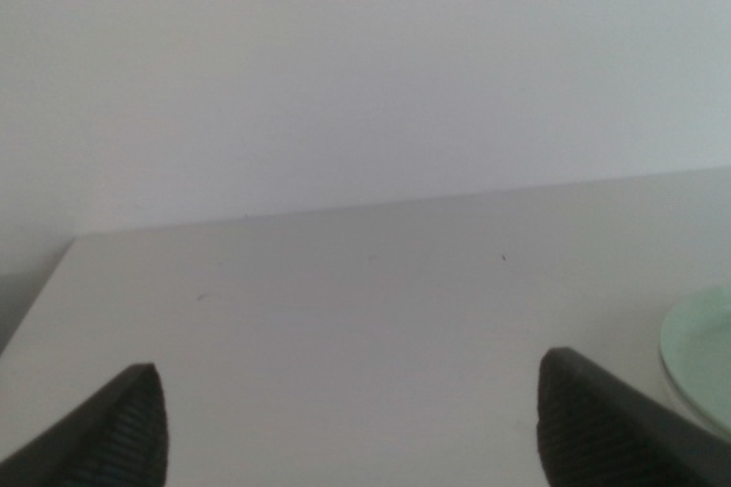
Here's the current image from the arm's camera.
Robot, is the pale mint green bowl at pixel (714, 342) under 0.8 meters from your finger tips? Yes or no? yes
